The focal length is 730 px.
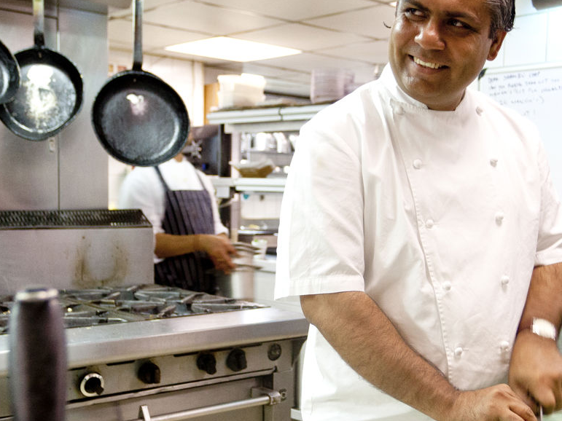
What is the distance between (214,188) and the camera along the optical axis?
4.23m

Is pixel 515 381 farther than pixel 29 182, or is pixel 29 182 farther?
pixel 29 182

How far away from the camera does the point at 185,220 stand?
12.0ft

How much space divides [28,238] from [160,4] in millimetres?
3411

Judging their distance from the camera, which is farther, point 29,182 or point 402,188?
point 29,182

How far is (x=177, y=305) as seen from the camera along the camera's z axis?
8.10ft

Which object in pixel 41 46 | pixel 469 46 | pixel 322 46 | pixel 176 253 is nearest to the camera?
pixel 469 46

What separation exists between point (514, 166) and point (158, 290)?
1.68 meters

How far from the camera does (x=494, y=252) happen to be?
4.62ft

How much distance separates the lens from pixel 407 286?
1344mm

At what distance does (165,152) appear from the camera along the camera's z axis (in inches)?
116

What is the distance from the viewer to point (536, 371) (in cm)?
126

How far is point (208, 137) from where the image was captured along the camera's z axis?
575cm

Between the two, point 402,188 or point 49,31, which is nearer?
point 402,188

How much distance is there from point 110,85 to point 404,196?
6.11 ft

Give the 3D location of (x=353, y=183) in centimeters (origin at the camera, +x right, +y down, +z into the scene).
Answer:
(13, -5, 130)

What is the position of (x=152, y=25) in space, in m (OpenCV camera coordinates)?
(-1.14, -1.64, 6.41)

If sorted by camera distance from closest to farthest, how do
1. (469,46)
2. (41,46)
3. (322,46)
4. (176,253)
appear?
1. (469,46)
2. (41,46)
3. (176,253)
4. (322,46)

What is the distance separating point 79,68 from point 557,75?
188 cm

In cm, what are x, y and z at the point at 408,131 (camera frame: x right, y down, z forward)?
(24, -15, 141)

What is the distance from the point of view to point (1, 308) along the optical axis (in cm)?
232

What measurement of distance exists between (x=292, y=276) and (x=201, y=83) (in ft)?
24.5

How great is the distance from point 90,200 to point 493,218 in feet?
6.73
